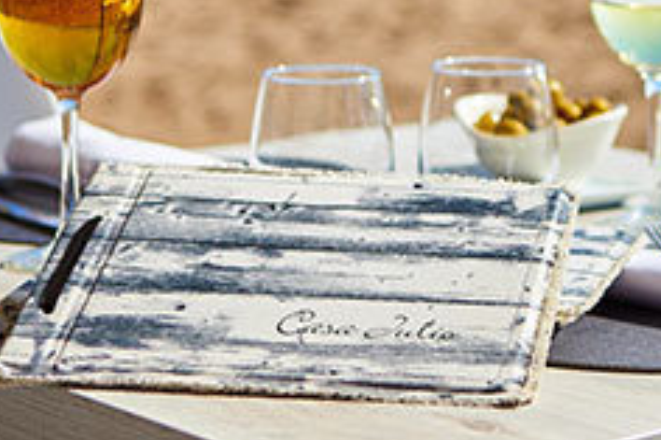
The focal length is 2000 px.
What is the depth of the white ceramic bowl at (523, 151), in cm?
127.4
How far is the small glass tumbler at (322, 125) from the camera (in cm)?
116.3
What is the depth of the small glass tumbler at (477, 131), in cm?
124.1
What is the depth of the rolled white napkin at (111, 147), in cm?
146.8
